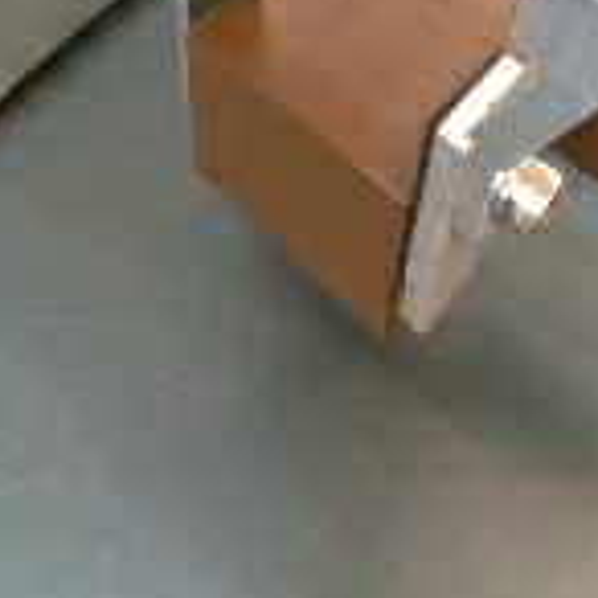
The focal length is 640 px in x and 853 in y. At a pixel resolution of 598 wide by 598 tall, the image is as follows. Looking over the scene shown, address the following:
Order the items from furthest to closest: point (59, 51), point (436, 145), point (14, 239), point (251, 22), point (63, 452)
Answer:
point (59, 51)
point (14, 239)
point (63, 452)
point (251, 22)
point (436, 145)

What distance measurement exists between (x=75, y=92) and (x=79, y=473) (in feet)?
0.44

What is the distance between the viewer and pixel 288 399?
0.607 feet

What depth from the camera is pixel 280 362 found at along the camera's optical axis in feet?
0.63

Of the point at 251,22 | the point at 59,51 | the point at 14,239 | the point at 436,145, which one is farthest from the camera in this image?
the point at 59,51

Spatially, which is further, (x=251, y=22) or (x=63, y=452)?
(x=63, y=452)

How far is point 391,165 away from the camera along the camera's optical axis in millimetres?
129

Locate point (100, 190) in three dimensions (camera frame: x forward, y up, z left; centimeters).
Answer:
(22.8, 2.9, 7.1)

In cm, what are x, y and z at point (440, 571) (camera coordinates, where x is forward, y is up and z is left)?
(16.1, -5.1, -3.5)

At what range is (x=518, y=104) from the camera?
0.10m

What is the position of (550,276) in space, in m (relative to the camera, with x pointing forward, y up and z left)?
(0.212, 0.005, -0.082)

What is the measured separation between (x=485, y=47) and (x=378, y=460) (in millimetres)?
84

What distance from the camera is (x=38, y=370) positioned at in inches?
7.40

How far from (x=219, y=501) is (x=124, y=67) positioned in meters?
0.16

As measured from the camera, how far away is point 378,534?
16.5 cm

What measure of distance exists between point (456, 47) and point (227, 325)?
90 millimetres

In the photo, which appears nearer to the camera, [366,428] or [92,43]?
[366,428]

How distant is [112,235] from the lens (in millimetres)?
217

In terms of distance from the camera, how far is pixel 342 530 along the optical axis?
6.51 inches

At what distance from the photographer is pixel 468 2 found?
0.532ft

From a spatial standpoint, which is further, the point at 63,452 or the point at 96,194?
the point at 96,194

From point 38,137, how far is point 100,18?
0.211ft

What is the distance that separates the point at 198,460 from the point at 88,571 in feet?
0.12
